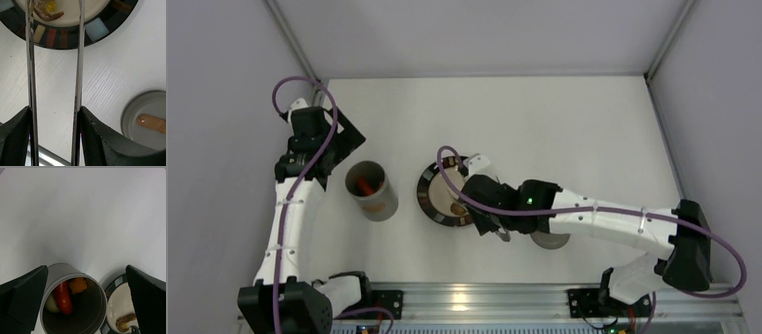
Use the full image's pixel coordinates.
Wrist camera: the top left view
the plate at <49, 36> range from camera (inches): 10.0
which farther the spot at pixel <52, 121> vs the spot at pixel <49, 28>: spot at pixel <52, 121>
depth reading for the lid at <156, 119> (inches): 11.6
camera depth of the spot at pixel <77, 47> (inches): 10.1
